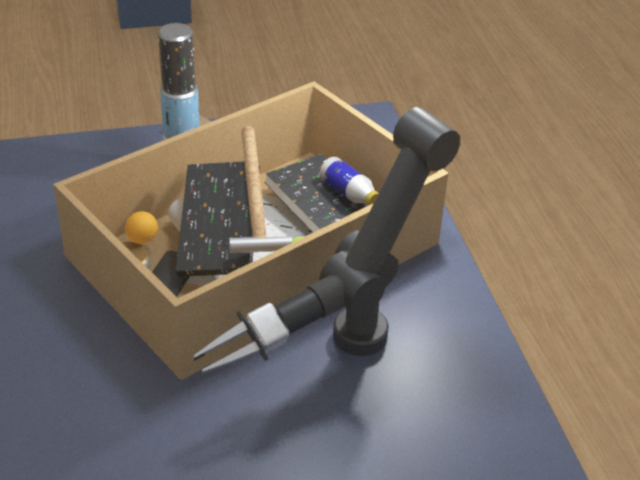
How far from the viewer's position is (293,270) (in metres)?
1.82

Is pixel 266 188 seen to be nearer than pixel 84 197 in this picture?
No

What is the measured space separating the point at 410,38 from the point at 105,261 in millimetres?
2450

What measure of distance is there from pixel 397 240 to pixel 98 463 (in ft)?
2.25

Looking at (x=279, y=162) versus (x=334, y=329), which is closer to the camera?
(x=334, y=329)

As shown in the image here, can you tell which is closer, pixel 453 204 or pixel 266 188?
pixel 266 188

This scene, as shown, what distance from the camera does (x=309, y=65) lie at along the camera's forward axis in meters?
3.87

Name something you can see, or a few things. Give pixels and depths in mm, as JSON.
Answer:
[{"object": "can", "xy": [176, 58], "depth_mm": 2000}, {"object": "box", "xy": [213, 219], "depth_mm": 1950}]

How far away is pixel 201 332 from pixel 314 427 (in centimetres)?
24.2

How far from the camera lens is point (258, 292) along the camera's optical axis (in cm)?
178.8

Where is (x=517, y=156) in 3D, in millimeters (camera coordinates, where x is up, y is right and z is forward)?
(273, 645, 3462)

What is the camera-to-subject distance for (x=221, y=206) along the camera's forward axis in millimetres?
1961

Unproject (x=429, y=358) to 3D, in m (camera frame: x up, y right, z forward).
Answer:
(-0.205, 0.190, 1.836)

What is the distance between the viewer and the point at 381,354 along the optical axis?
1.84 meters

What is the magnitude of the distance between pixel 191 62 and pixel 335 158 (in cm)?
33.7

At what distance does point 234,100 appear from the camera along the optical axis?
366.7cm

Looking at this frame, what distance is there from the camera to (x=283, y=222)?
2.11 meters

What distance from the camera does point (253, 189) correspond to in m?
1.94
